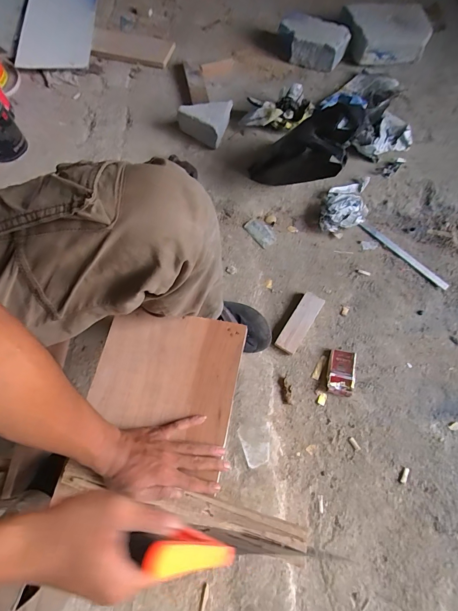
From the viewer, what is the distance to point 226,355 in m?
0.53

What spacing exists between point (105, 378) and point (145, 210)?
0.34 meters

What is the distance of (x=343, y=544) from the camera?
64.2 cm

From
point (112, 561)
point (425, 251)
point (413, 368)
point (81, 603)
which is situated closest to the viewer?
point (112, 561)

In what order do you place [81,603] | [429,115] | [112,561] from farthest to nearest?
[429,115]
[81,603]
[112,561]

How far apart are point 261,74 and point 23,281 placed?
108.4cm

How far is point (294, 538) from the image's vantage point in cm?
42.8

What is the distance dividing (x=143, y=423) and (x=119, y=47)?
119.3 centimetres

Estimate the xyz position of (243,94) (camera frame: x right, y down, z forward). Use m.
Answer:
(0.044, -0.649, 1.015)

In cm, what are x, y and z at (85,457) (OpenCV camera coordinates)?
(-16.7, 17.7, 38.3)

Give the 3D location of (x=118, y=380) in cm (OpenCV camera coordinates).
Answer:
(-17.6, 11.9, 52.4)

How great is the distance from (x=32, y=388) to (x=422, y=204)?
38.98 inches

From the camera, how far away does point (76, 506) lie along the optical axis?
260 millimetres

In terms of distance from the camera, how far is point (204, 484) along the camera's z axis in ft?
1.49

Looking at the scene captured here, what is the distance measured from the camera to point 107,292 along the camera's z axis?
1.136 feet

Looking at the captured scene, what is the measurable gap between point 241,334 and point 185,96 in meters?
0.79

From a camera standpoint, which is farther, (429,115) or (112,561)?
(429,115)

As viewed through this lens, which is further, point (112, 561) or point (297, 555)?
point (297, 555)

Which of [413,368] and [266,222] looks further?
[266,222]

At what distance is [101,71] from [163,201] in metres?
1.05

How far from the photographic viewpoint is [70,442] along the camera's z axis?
13.68 inches

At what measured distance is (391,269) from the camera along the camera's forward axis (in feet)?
2.75

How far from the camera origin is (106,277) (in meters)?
0.32
